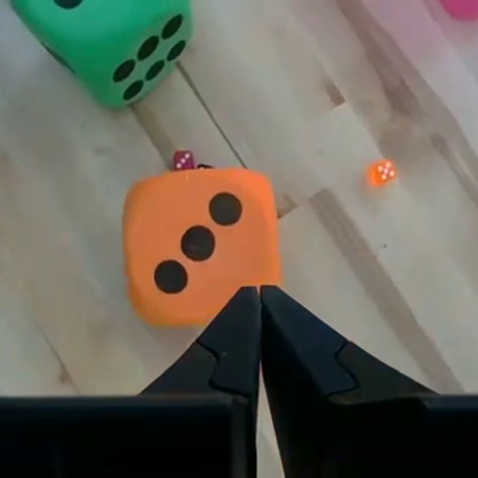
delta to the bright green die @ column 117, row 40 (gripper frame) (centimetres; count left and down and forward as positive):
(6.8, -7.3, 15.3)
